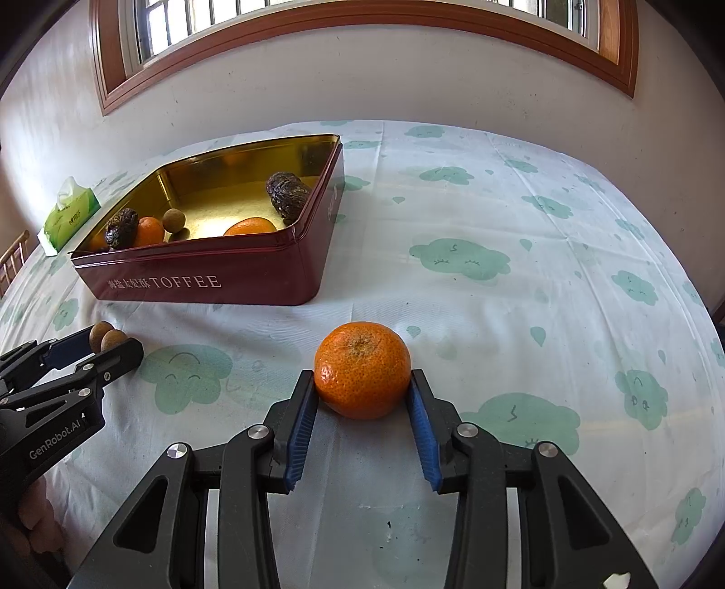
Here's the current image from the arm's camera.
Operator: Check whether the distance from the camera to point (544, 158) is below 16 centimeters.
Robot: no
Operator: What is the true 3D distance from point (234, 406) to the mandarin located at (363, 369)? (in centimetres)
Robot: 7.2
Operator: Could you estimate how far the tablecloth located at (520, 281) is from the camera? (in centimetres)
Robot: 17.0
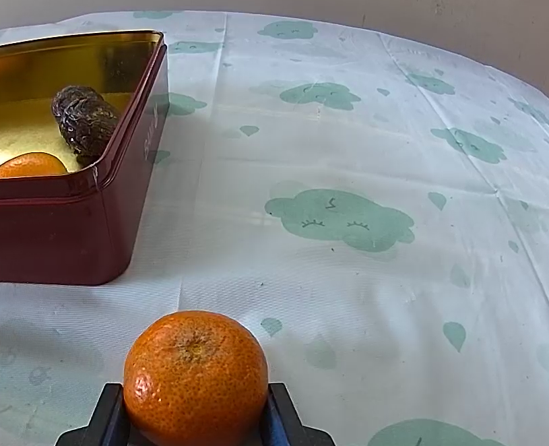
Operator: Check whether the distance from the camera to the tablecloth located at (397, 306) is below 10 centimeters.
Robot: no
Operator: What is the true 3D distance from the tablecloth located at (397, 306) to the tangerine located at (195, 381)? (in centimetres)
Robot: 9.7
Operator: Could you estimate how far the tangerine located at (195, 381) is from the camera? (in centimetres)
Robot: 9.5
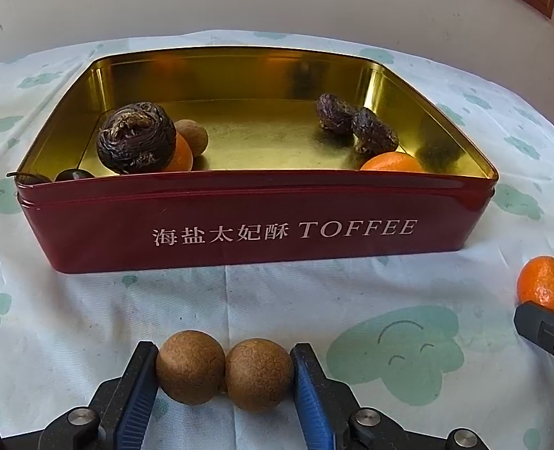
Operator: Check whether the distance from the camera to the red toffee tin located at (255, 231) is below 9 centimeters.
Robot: no
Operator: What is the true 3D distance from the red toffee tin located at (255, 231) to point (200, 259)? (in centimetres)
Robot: 2.8
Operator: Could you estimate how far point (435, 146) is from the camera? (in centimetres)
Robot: 21.6
